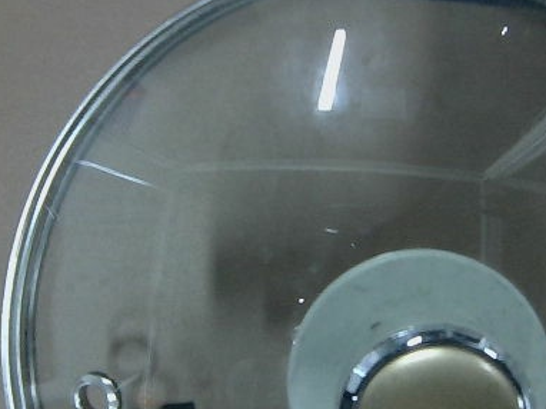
> How far is the surface at (375, 401) from where the picture was taken, in inches? Roughly is fine. Just the number.
6
> How far is the surface at (186, 295) from where the picture was taken, in inches? Roughly is fine. Just the number.
9
> How far is the surface at (177, 80) from where the picture was taken, in inches? Roughly is fine. Just the number.
8
> How far is the surface at (483, 371) from where the picture was taken, in inches? Roughly is fine. Just the number.
6
> How far is the surface at (142, 233) from where the picture was taken, in inches? Roughly is fine. Just the number.
9
